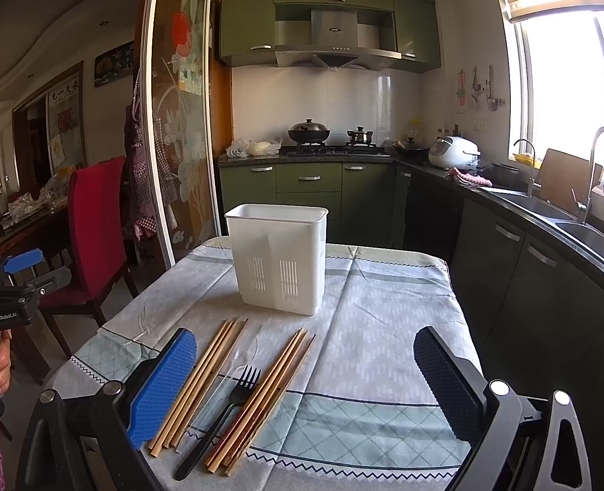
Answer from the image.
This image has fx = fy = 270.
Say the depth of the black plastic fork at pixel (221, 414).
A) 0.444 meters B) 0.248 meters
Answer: B
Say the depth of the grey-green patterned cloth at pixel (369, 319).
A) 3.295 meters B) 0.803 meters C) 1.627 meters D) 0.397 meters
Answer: D
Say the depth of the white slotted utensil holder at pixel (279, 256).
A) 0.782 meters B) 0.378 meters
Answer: B
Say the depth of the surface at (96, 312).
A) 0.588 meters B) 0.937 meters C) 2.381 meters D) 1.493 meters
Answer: B
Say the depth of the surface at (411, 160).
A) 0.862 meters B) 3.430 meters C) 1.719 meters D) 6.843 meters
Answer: C
